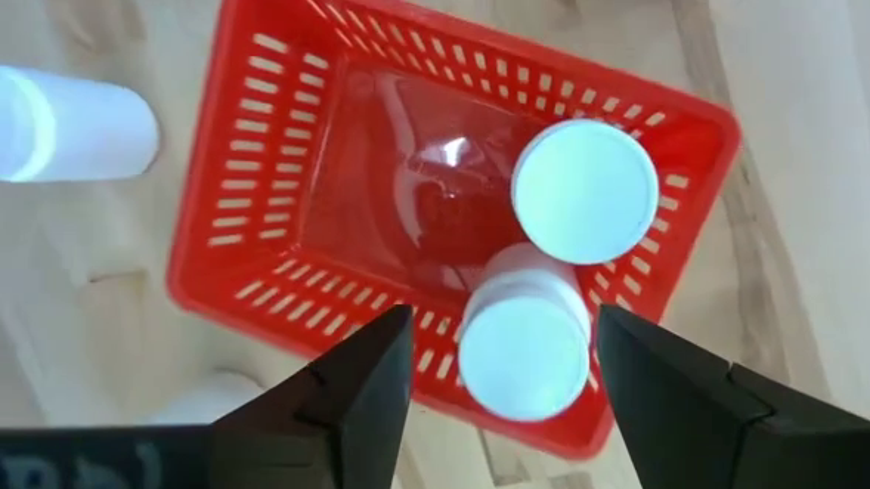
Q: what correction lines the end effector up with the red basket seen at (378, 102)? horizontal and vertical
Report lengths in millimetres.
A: Just 48 mm left and 42 mm up.
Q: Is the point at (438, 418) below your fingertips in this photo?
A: Yes.
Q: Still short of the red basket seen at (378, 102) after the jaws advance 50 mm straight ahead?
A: Yes.
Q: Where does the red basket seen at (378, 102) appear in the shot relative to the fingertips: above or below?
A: In the shot, the red basket seen at (378, 102) is above the fingertips.
